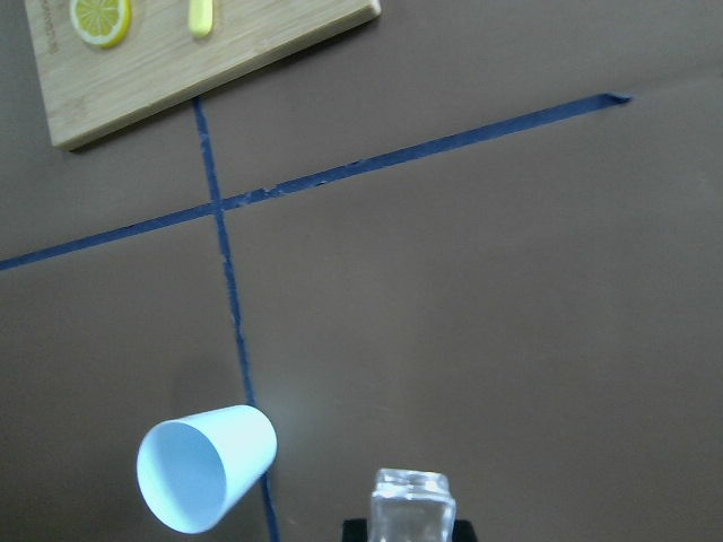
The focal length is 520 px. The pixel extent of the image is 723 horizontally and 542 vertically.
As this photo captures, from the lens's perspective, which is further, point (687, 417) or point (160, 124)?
point (160, 124)

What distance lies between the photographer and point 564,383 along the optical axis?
1.144ft

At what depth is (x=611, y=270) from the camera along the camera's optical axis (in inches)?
13.30

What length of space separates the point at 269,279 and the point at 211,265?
0.06 metres

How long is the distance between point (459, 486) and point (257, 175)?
0.28 m

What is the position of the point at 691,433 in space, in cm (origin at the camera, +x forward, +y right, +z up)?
(32.3, 20.4, -10.2)

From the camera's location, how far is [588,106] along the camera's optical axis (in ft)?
1.12

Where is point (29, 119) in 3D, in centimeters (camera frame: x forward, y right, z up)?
(51.6, -33.0, 14.9)

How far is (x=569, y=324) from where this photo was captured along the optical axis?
1.139 feet

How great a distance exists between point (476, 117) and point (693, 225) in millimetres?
154

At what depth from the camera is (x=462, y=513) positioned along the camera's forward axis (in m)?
0.37

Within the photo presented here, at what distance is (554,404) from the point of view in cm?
35.1

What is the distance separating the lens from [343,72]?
0.40 meters

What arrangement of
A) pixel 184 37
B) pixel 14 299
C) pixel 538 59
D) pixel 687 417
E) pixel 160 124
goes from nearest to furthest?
pixel 687 417 → pixel 538 59 → pixel 184 37 → pixel 160 124 → pixel 14 299

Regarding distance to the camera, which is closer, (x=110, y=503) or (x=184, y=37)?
(x=184, y=37)

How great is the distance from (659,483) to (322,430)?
234mm

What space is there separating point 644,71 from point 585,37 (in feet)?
0.14

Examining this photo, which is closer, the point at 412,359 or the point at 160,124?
the point at 412,359

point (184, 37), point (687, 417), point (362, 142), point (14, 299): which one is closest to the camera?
point (687, 417)

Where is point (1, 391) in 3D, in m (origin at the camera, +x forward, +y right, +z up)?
(0.536, -0.373, -0.126)

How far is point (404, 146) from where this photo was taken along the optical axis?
0.38 metres

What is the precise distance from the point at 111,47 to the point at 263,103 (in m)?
0.16

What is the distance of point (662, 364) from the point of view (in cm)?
32.9
